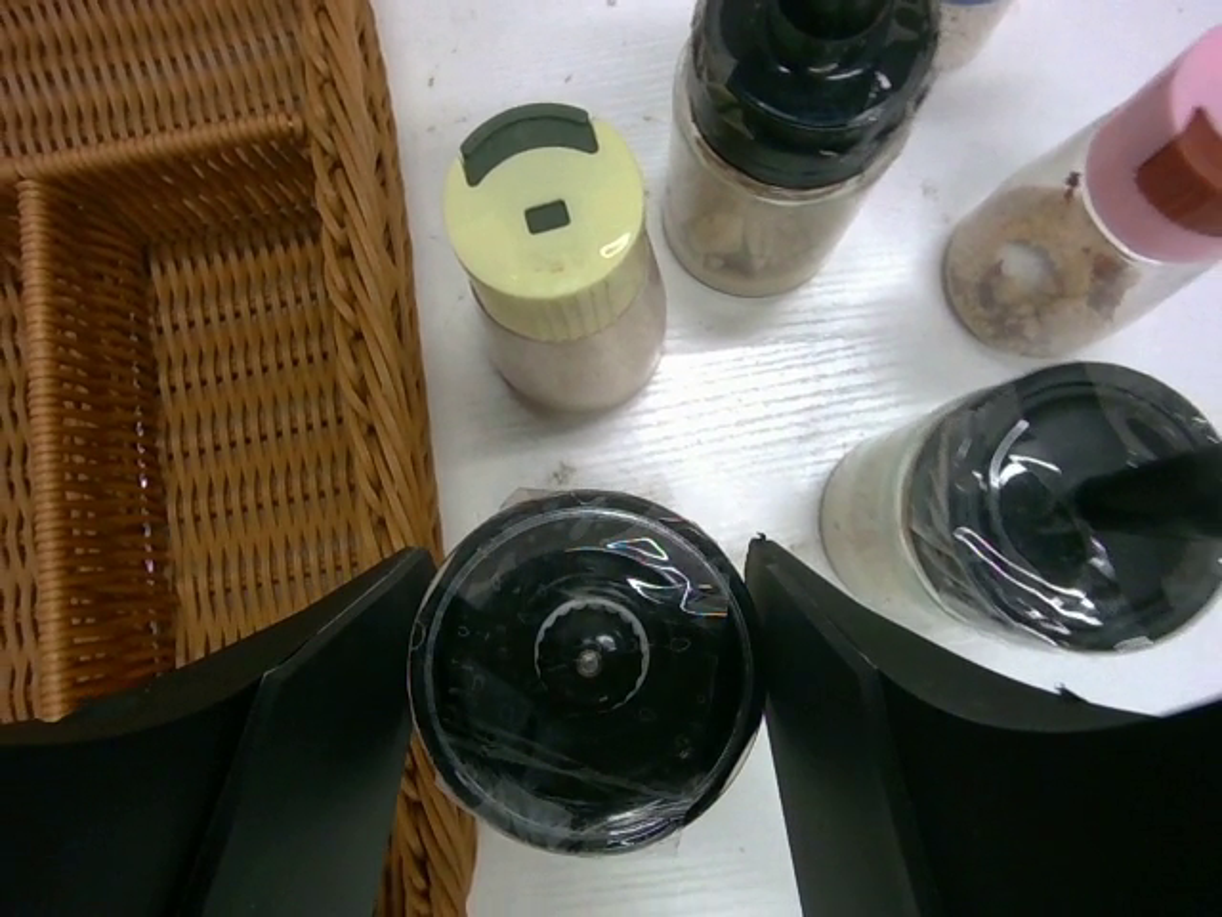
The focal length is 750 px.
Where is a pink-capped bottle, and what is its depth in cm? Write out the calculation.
Location: (1110, 220)
Edge pixels: (1066, 141), (1175, 289)
Size in pixels = √((1175 - 1066)² + (289 - 141)²) = 184 px
Physical size ≈ 5.1 cm
Distance = focal length × physical size / size in pixels = 750 × 5.1 / 184 = 20.8 cm
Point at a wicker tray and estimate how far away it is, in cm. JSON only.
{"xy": [214, 411], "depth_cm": 26.8}
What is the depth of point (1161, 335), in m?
0.27
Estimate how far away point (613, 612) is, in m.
0.12
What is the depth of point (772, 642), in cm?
12.4
